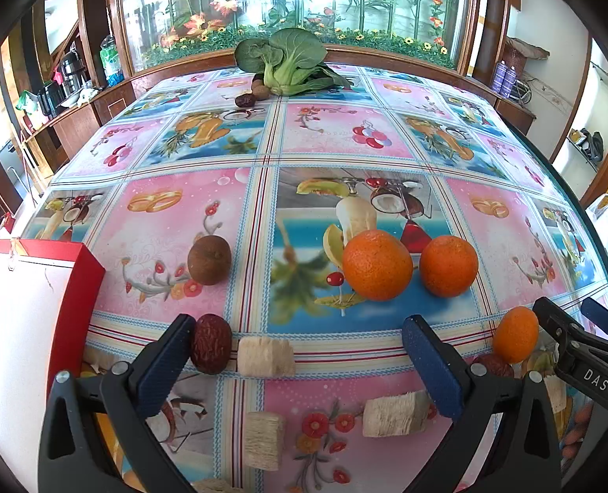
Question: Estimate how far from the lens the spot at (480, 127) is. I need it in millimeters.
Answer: 297mm

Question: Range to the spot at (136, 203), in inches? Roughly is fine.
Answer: 6in

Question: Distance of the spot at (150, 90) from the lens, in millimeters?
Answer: 350mm

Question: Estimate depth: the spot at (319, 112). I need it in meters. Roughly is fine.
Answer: 0.25m

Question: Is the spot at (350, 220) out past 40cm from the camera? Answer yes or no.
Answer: no

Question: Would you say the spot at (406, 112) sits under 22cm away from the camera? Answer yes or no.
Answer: no

